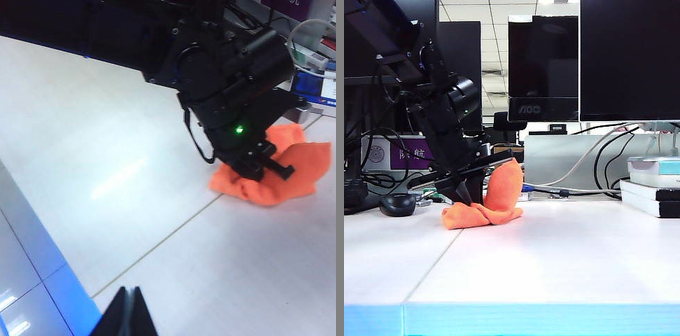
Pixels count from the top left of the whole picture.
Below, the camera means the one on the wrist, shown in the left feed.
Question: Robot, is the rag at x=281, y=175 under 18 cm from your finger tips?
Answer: No.

